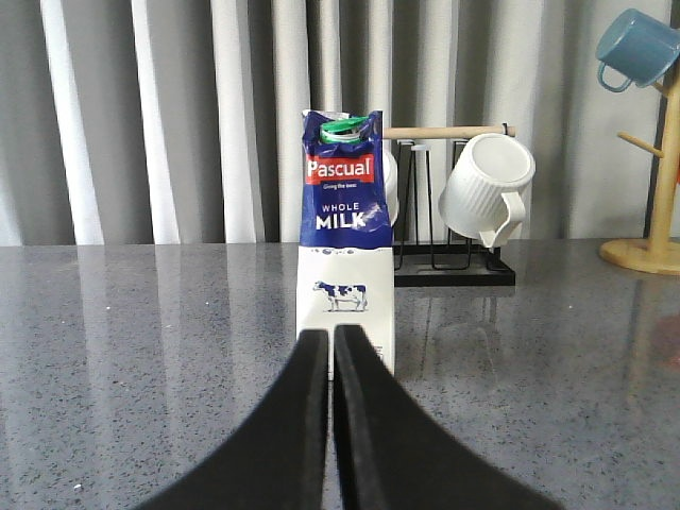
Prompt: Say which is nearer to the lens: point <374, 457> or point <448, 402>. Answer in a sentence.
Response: Comparing how far point <374, 457> and point <448, 402> are from the camera, the nearer is point <374, 457>.

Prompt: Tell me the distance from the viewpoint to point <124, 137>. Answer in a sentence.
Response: In camera coordinates, point <124, 137> has a depth of 77.3 centimetres.

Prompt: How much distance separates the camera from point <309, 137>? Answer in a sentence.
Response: The camera is separated from point <309, 137> by 36.1 centimetres.

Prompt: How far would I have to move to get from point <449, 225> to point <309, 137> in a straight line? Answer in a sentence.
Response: Point <449, 225> and point <309, 137> are 29.0 centimetres apart.

